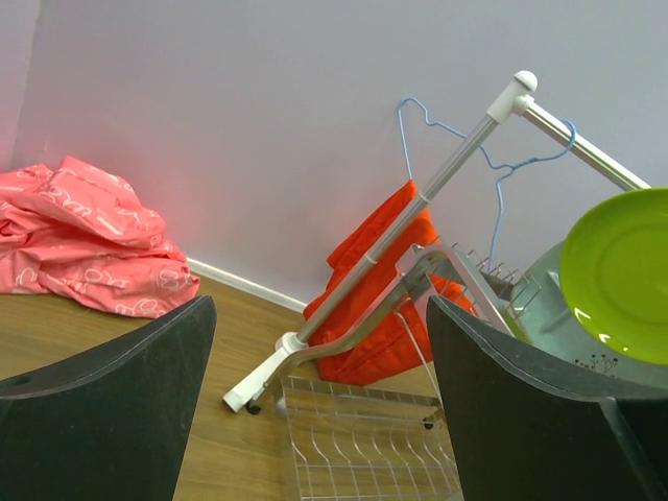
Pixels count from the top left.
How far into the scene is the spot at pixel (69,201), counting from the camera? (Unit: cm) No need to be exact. Estimated at 55 centimeters.
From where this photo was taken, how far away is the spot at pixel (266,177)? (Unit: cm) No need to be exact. The spot at pixel (266,177) sits about 72 centimeters away.
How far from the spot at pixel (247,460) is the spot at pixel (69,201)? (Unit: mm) It's about 428 millimeters.
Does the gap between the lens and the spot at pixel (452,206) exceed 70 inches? No
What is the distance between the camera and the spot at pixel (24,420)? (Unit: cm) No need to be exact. Its depth is about 6 centimeters.
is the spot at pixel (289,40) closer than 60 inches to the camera Yes
